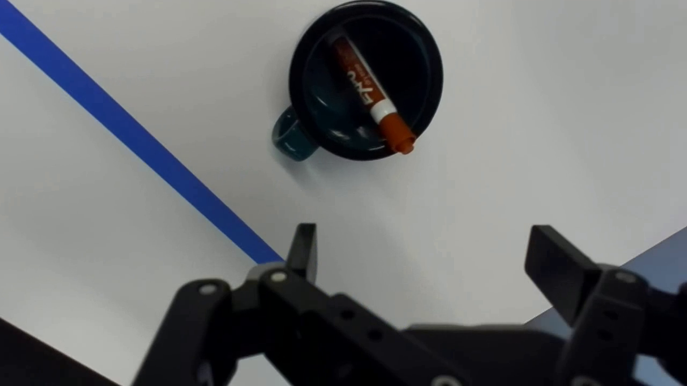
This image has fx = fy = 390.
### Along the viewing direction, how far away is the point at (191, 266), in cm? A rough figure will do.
The depth is 41 cm.

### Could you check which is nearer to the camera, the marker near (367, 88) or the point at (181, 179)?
the marker near (367, 88)

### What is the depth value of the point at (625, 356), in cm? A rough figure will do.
Looks like 8 cm.

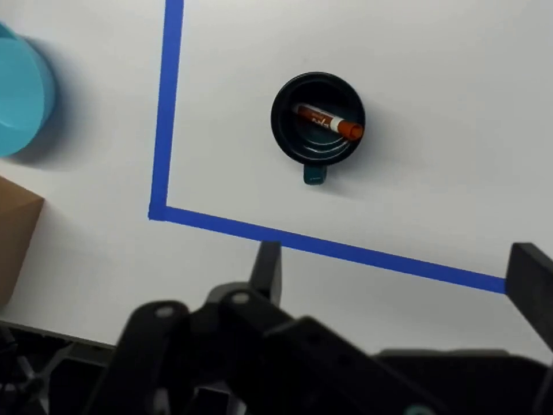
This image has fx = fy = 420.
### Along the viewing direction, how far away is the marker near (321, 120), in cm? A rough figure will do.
The depth is 47 cm.

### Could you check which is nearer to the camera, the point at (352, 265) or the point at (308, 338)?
the point at (308, 338)

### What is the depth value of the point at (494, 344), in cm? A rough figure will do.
Looks like 61 cm.

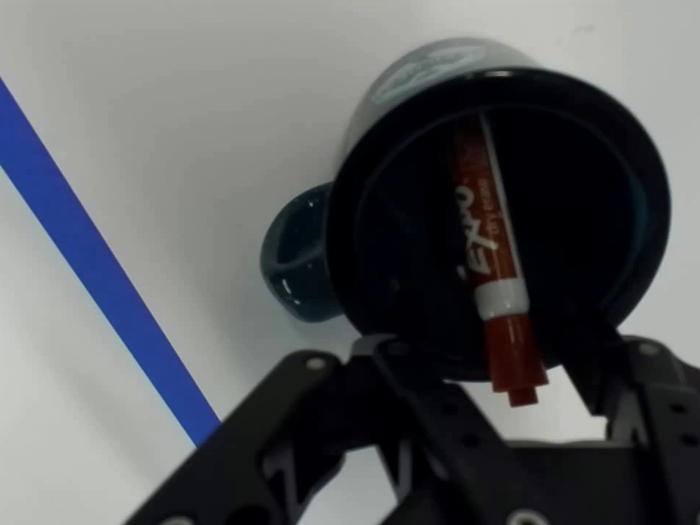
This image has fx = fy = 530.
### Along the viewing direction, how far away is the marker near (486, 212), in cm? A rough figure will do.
The depth is 17 cm.

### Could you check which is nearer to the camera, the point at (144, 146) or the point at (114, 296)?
the point at (144, 146)

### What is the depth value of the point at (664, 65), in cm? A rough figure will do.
Looks like 21 cm.

